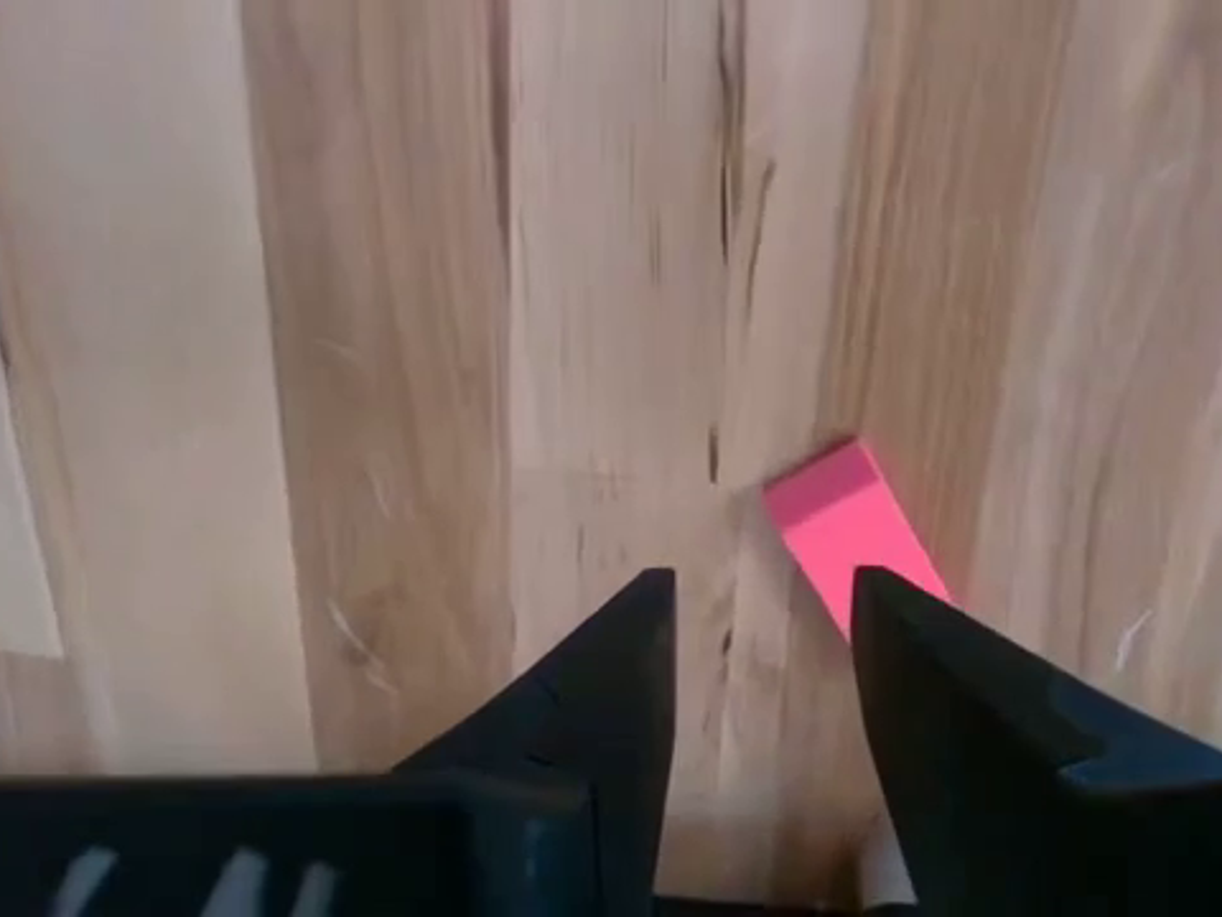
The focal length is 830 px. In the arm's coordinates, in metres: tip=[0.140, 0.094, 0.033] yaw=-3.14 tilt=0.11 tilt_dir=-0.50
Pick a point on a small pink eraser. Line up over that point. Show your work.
Small pink eraser: at (836, 510)
Spot straight below the gripper: (776, 486)
Error right in the image ≈ 0.011 m
Error up in the image ≈ -0.003 m
Image right, in the arm's axes = (cos(yaw), sin(yaw)) = (cos(-3.14), sin(-3.14)) = (-1.000, -0.002)
Image up, in the arm's axes = (-sin(yaw), cos(yaw)) = (0.002, -1.000)
Move = error right * image right + error up * image up = 0.011 * (-1.000, -0.002) + (-0.003) * (0.002, -1.000) = (-0.011, 0.003) m
Target = tip + move = (0.140, 0.094) + (-0.011, 0.003) = (0.129, 0.097) m
Distance to move = sqrt((-0.011)^2 + 0.003^2) = 0.011 m
Already lined up (within 0.02 m)? 0.011 < 0.02, so yes
